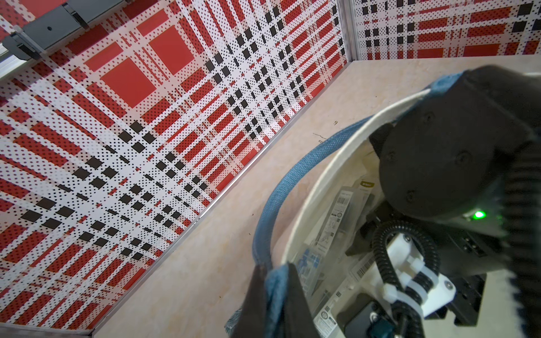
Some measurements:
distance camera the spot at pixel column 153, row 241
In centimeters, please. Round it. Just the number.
57

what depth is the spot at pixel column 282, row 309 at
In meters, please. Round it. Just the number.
0.07

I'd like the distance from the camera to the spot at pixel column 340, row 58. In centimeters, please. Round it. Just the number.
78

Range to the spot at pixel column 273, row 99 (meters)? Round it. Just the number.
0.66

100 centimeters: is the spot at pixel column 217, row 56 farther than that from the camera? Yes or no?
No.

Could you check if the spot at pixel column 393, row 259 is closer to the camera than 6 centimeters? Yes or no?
No.

